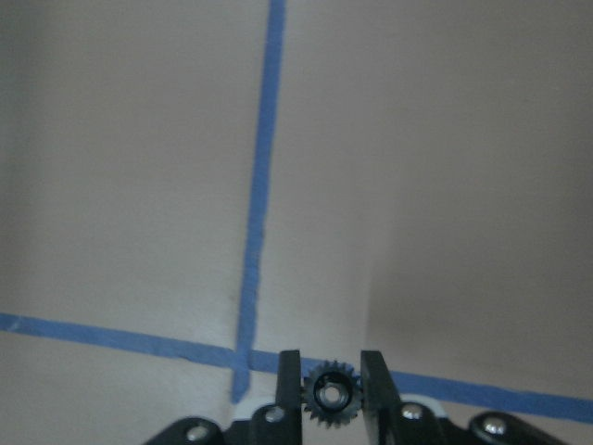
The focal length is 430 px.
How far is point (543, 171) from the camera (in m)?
0.20
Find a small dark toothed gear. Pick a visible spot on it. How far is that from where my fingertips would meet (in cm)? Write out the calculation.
Where the fingertips would meet: pixel (330, 377), depth ≈ 16.0 cm
Small dark toothed gear: pixel (328, 380), depth ≈ 14.2 cm
Ahead = object depth - fingertip depth = 14.2 - 16.0 = -1.8 cm
Right of the fingertips ≈ -0.2 cm
Down from the fingertips ≈ -0.6 cm
Distance = sqrt(ahead^2 + right^2 + down^2) = sqrt((-1.8)^2 + (-0.2)^2 + (-0.6)^2) = 1.9 cm
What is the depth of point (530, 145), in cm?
19.9
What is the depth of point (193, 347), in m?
0.22
